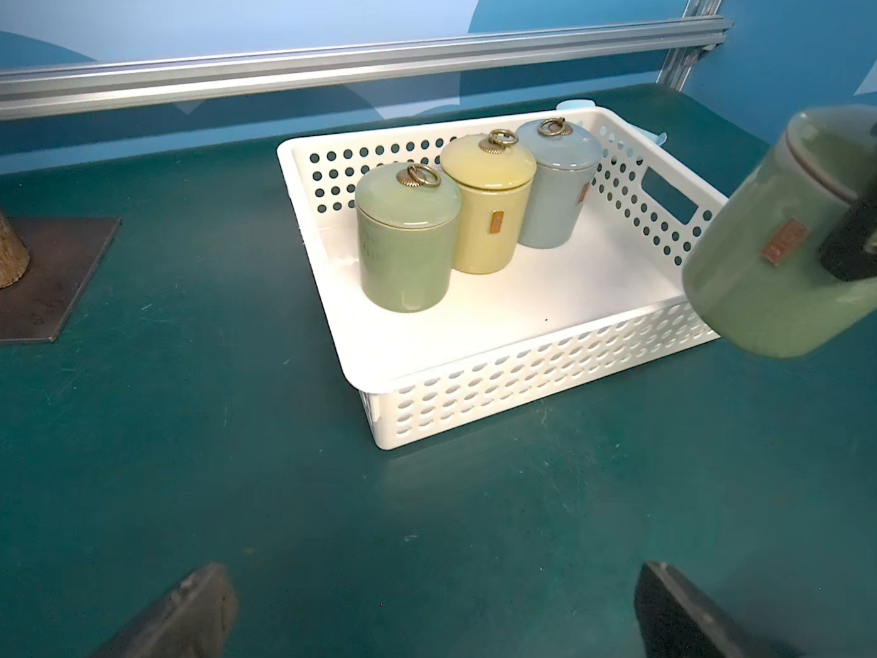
The white perforated basket at x=494, y=380 is where the green tea canister has to end up. Which way does it move, left or right?
Left.
Assuming the green tea canister stays put, should the white perforated basket at x=494, y=380 be carried down or up in the picture to reach it?
Up.
If the robot picked up the white perforated basket at x=494, y=380 and carried it to the green tea canister, would that object end up farther from the camera or closer to it than where it started?
Closer.
